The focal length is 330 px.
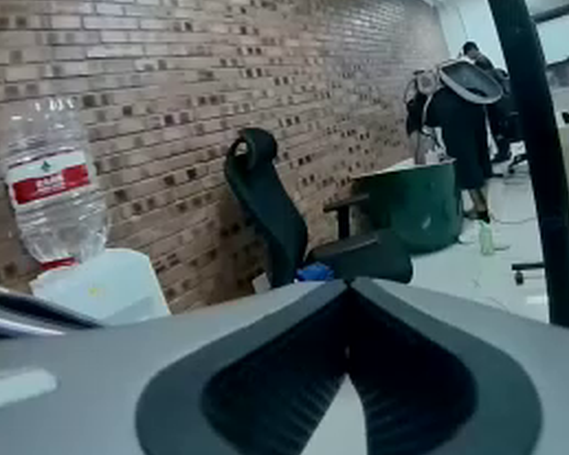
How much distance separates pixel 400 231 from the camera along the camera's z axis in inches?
79.59

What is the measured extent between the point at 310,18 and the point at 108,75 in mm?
1361

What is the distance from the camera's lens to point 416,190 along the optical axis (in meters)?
1.786

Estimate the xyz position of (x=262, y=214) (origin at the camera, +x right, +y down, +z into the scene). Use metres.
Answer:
(-0.080, -0.046, 1.226)

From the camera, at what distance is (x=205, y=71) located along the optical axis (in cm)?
136.1

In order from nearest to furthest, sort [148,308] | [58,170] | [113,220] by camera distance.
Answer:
[58,170]
[148,308]
[113,220]

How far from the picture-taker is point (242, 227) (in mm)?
1551

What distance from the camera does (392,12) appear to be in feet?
8.712

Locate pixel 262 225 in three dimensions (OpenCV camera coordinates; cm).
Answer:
(-7.8, -0.7, 120.8)

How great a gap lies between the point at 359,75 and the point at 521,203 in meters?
1.585

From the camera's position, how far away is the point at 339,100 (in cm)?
205.7

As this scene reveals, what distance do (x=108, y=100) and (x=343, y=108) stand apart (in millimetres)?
1481

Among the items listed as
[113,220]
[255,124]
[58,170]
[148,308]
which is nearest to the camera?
[58,170]

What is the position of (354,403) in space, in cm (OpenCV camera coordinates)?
(23.4, 66.3, 122.1)

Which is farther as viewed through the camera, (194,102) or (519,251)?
(519,251)

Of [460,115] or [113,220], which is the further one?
[460,115]

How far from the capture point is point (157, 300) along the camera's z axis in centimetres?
90.8

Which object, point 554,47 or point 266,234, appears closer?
point 266,234

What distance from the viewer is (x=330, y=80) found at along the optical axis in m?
1.982

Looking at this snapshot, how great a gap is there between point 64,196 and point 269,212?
2.302 feet

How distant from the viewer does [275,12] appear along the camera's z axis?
162.4 cm

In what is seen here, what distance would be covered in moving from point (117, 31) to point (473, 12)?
4131mm

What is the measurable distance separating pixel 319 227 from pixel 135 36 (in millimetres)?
1333
